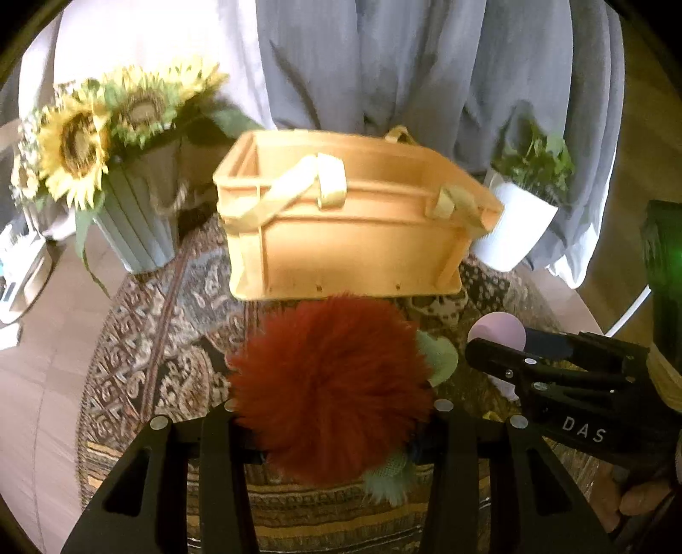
Operator: Q: distance between point column 209, row 185 and point column 208, row 288?
a. 46.5 centimeters
b. 22.9 centimeters
Robot: b.
Operator: the depth at point column 382, row 510?
a. 15.3 centimeters
b. 10.2 centimeters
Robot: a.
Operator: From the camera, how far is point column 209, row 185?
a. 76.2 centimeters
b. 39.8 centimeters
Robot: b.
Operator: how far away is point column 271, row 183 from the camera in this shot
a. 68.9 centimeters
b. 35.5 centimeters
c. 134.0 centimeters
d. 18.2 centimeters
Robot: d.
Operator: how about point column 422, row 454, is it farther than 10 centimeters from the camera
a. Yes
b. No
Robot: b.
Operator: Quick one: how much further out is point column 449, row 118 than point column 137, row 354?
a. 5.5 centimeters
b. 11.3 centimeters
c. 23.1 centimeters
d. 47.3 centimeters
Robot: b.
Operator: What's the camera depth reading for point column 208, row 288?
a. 60.1 centimeters
b. 28.5 centimeters
c. 6.4 centimeters
d. 13.5 centimeters
Robot: b.
